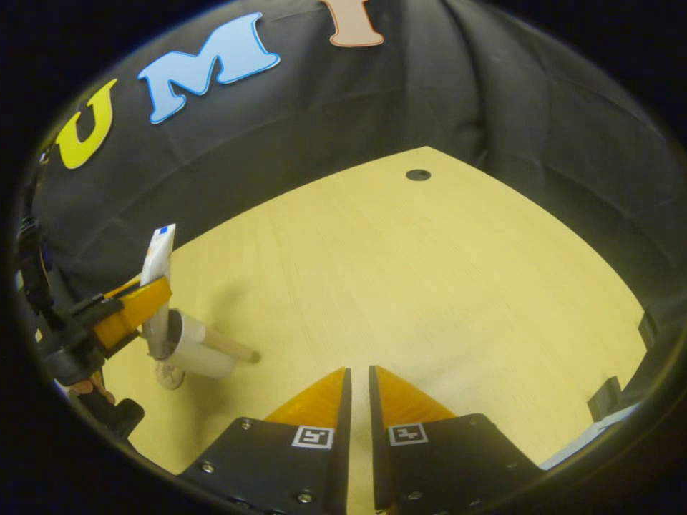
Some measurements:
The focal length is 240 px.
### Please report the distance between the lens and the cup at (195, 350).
Looks like 8.2 in.

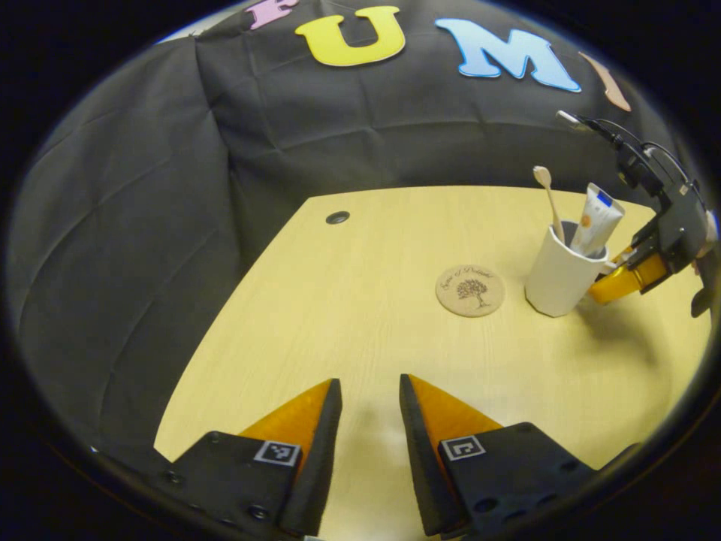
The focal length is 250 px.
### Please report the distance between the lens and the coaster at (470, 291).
Looks like 11.5 in.

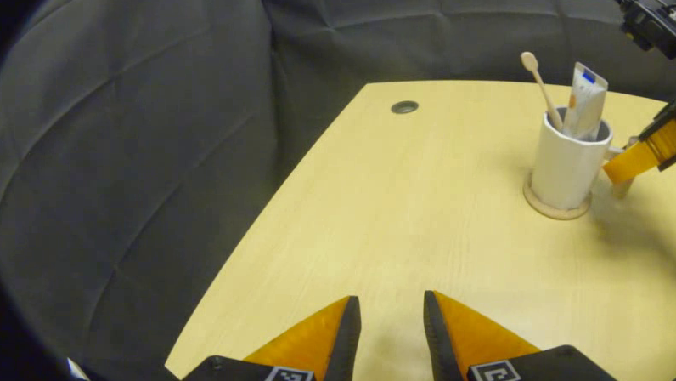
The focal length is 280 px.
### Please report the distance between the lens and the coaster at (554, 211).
Looks like 9.9 in.

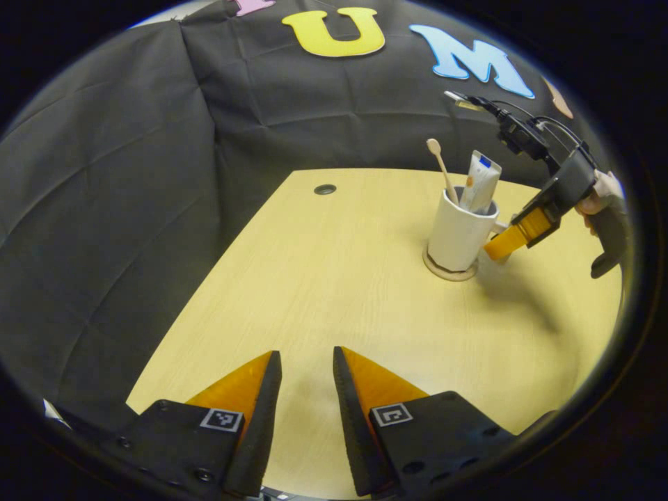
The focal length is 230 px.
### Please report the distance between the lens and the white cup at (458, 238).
Looks like 10.4 in.

